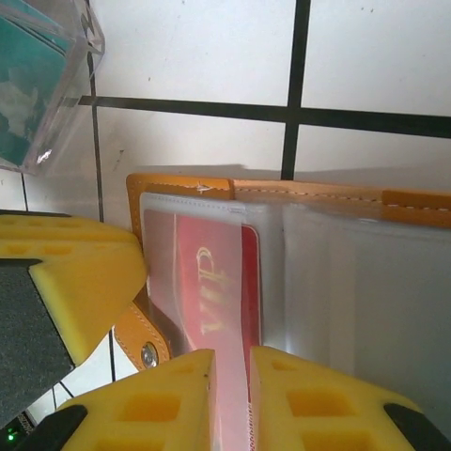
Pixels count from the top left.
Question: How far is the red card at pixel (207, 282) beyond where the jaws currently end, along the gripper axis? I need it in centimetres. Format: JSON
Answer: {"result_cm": 2.6}

